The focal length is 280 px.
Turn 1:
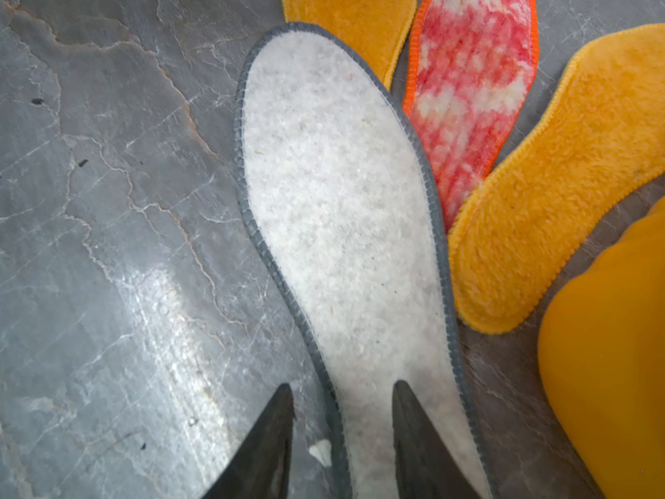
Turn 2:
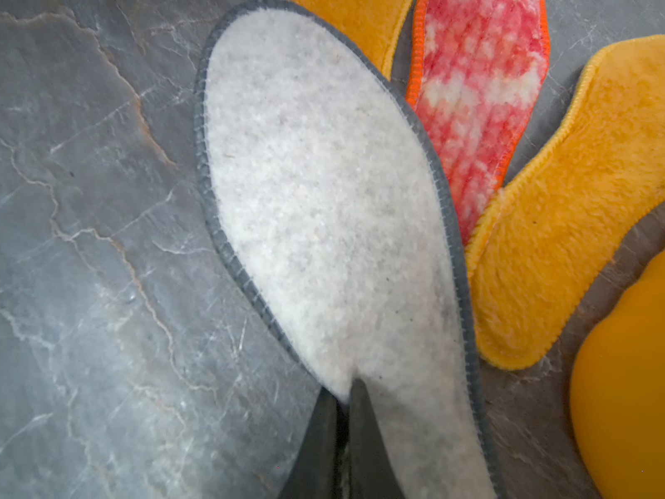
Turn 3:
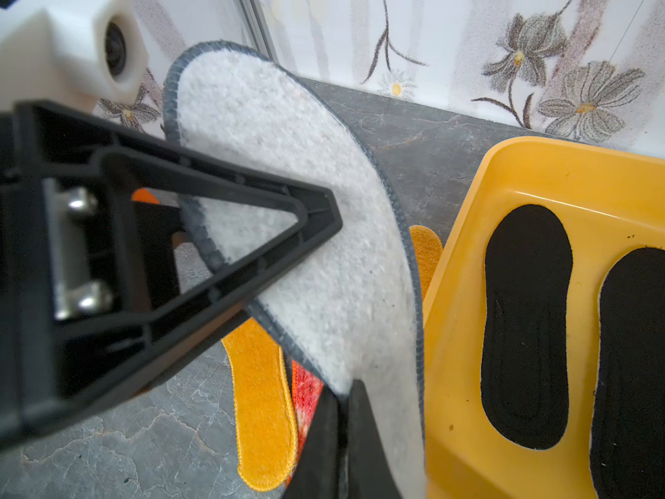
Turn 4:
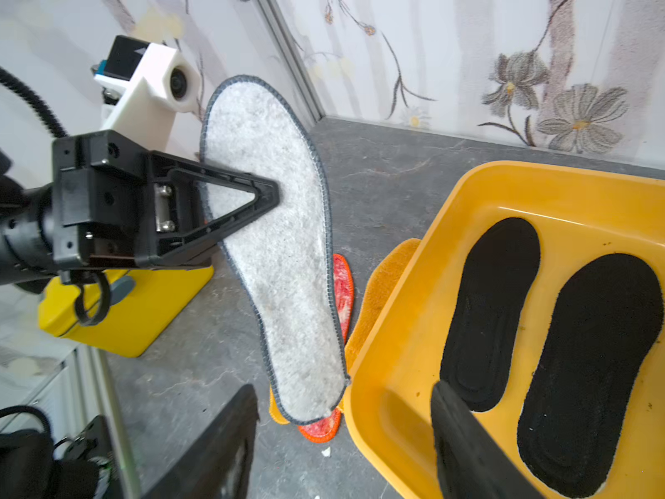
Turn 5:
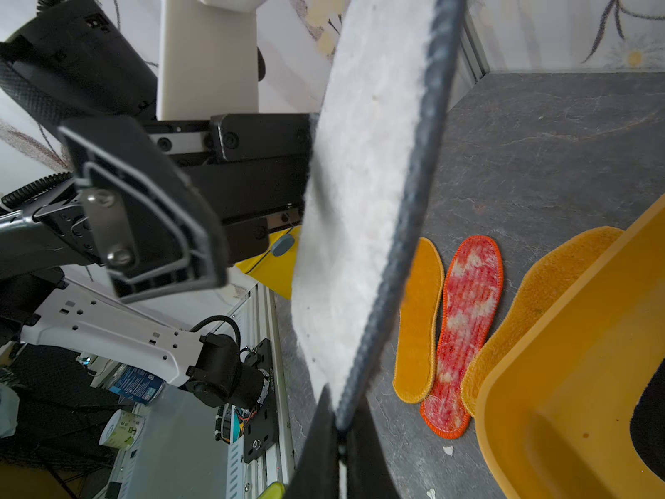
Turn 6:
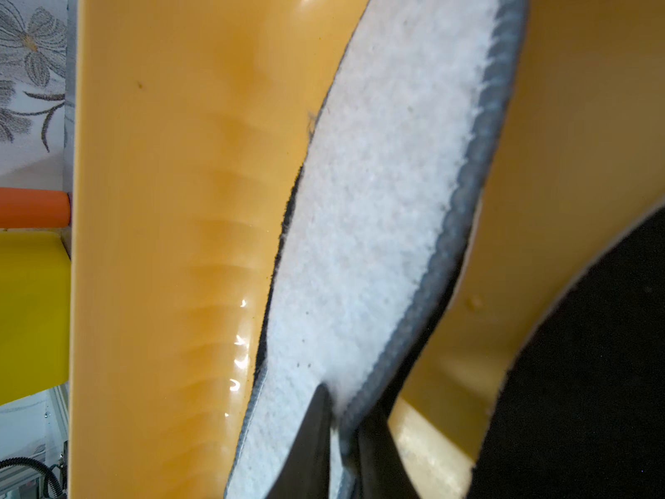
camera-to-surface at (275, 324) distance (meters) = 0.116
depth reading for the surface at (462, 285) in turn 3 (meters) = 0.293
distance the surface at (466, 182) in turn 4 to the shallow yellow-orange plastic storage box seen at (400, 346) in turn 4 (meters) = 0.210
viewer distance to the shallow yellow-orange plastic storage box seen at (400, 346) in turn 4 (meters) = 0.330
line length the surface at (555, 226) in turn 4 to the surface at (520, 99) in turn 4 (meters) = 0.210
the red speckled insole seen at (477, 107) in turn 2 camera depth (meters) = 0.129
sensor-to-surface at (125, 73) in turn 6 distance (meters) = 0.098
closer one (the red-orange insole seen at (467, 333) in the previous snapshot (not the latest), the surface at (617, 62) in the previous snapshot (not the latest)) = red-orange insole seen at (467, 333) in the previous snapshot (not the latest)
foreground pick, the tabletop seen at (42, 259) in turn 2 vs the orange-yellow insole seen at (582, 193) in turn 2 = tabletop
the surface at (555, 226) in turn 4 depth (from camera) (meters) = 0.343
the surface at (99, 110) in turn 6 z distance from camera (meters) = 0.097
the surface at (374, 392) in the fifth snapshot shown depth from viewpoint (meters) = 0.392
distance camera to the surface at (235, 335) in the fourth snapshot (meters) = 0.475
